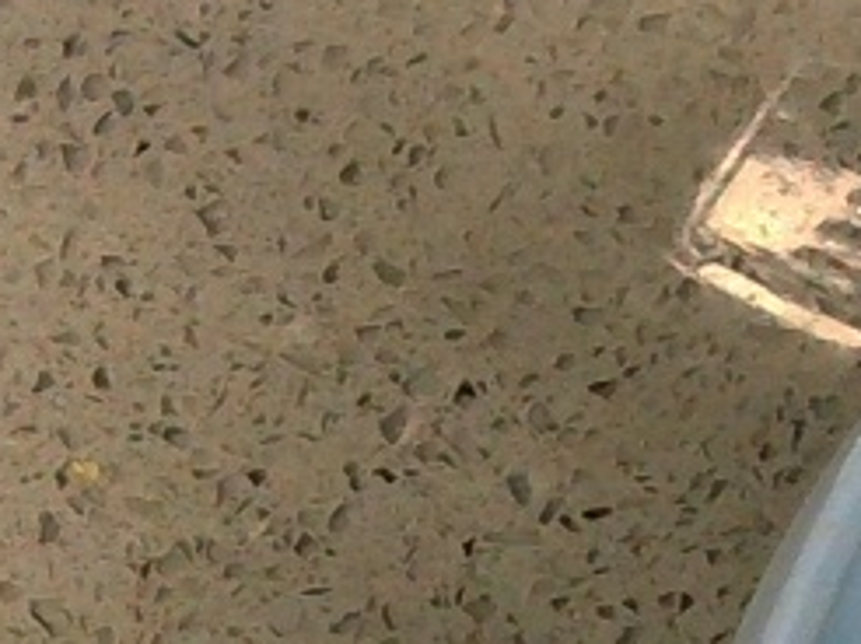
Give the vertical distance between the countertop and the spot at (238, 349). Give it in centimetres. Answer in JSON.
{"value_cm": 0.0}
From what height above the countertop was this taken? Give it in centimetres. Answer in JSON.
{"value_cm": 13.8}
